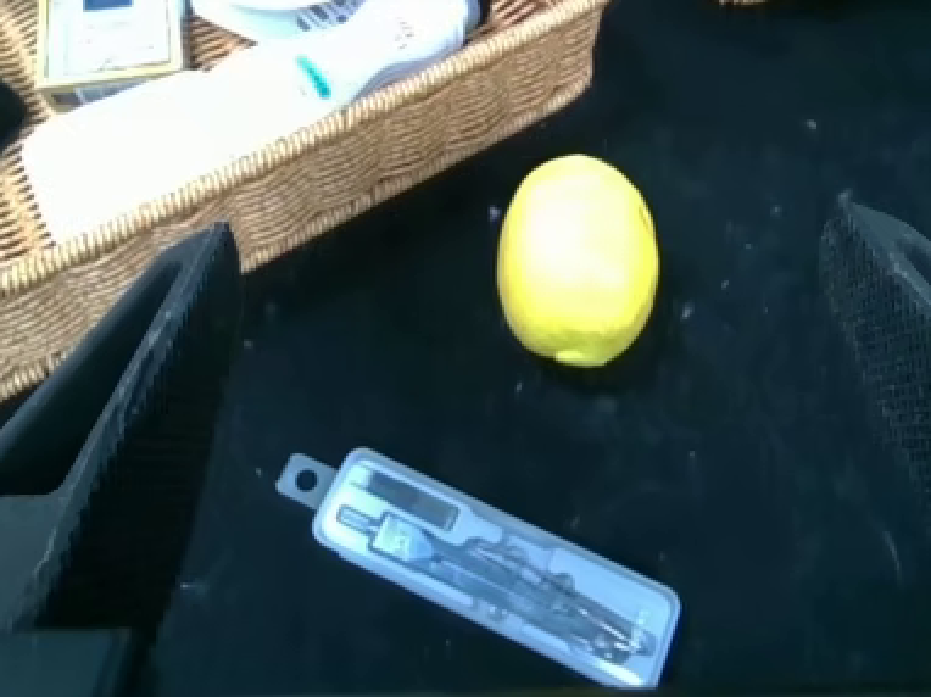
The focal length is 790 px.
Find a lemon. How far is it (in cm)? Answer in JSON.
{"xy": [576, 240], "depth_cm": 27.7}
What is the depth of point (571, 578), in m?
0.268
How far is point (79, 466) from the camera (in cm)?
7.8
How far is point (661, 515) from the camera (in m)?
0.289
